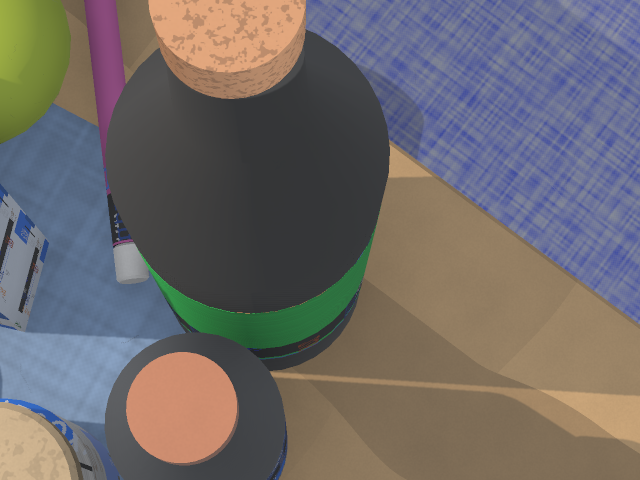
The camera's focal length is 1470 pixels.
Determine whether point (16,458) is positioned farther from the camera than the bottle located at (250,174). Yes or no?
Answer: yes
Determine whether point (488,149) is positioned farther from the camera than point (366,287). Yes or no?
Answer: yes
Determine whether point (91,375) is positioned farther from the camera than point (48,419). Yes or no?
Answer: yes
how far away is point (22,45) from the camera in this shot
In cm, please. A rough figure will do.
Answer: 53cm or so.
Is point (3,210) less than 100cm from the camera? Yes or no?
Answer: yes
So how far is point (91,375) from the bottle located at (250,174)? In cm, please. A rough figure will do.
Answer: The distance is about 24cm.
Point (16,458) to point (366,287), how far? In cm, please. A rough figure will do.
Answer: Just about 17cm.
